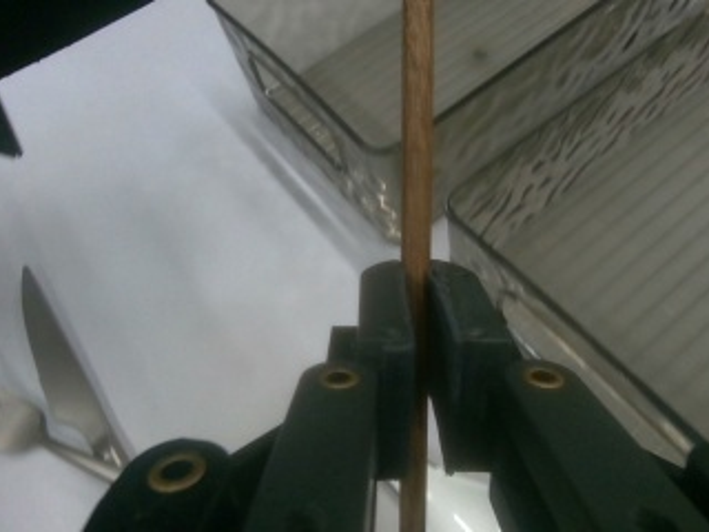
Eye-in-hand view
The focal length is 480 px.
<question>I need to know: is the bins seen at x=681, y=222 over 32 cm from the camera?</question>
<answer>No</answer>
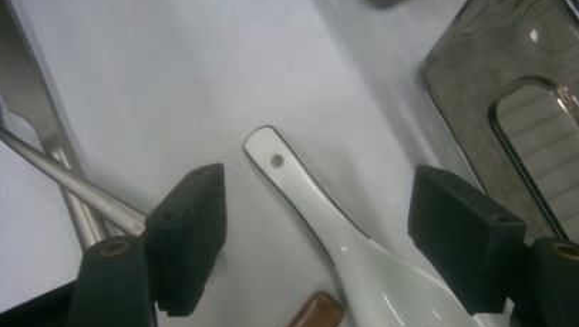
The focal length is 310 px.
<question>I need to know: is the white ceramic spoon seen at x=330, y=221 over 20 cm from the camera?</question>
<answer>No</answer>
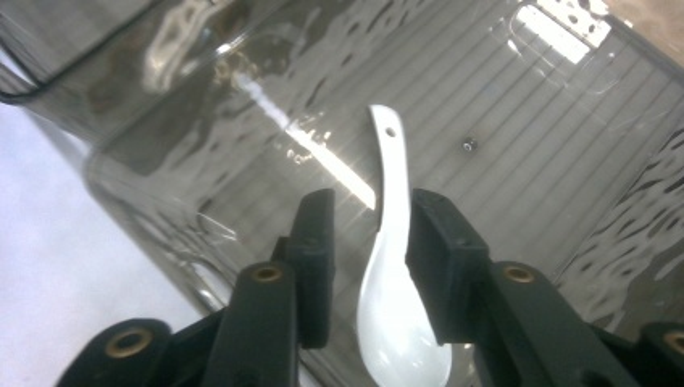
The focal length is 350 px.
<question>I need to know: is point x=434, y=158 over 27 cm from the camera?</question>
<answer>No</answer>
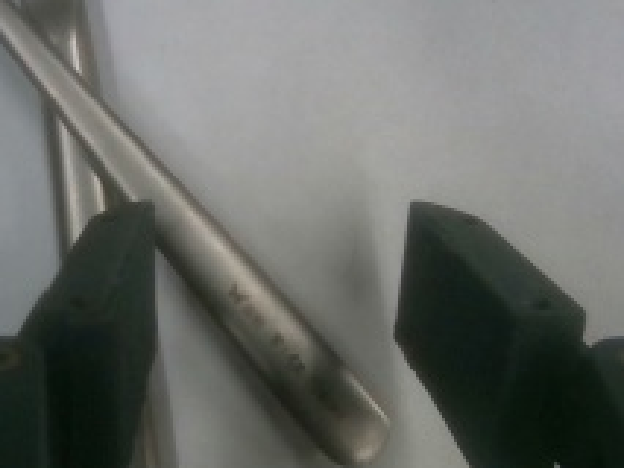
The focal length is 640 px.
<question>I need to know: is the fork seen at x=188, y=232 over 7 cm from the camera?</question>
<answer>Yes</answer>
